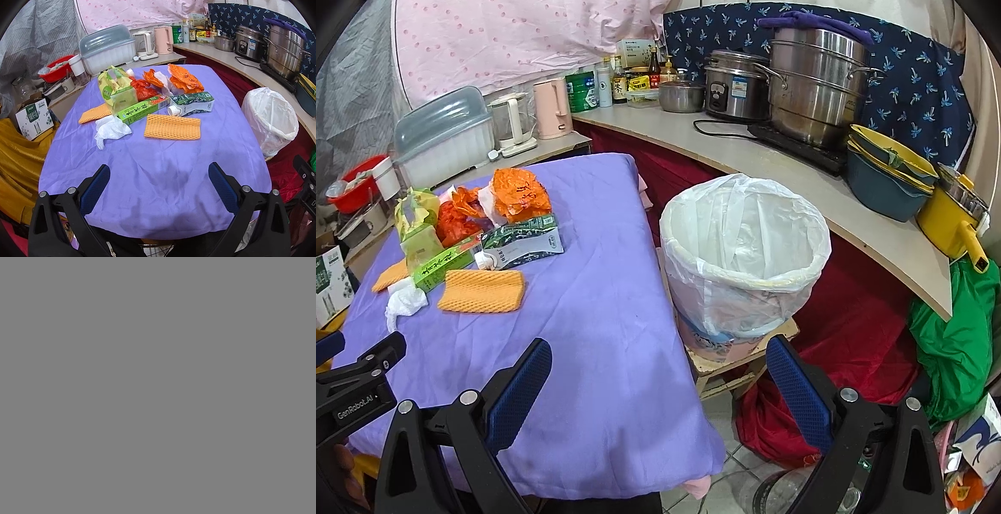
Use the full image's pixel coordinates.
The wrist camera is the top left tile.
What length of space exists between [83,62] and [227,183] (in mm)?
890

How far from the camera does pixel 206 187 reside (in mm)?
205

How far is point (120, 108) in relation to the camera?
0.324m

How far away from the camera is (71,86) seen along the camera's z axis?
2.002 feet

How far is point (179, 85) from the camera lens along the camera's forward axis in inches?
13.11

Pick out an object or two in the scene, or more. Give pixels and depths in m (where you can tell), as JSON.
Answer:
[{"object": "dish box", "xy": [107, 51], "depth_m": 0.617}, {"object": "cardboard box", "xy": [34, 118]}, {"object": "green tea box", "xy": [143, 111], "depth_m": 0.325}, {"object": "orange foam net", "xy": [172, 127]}, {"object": "purple-clothed table", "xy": [158, 170], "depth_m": 0.239}, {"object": "dark green carton", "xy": [192, 103], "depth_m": 0.307}]

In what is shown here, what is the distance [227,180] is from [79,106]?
53.4cm

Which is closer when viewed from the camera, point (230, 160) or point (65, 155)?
point (230, 160)

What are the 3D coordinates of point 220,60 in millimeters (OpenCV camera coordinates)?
(362, -399, 561)

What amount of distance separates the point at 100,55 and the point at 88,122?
53.9 centimetres

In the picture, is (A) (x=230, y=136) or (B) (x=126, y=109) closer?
(A) (x=230, y=136)

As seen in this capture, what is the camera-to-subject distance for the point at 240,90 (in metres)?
0.570

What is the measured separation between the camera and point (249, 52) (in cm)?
54.9

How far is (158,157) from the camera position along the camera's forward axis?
0.848 ft

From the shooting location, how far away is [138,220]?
17.4cm

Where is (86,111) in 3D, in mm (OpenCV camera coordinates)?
(-253, -60, 372)

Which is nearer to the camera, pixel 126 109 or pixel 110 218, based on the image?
pixel 110 218

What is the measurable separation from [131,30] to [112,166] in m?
1.028
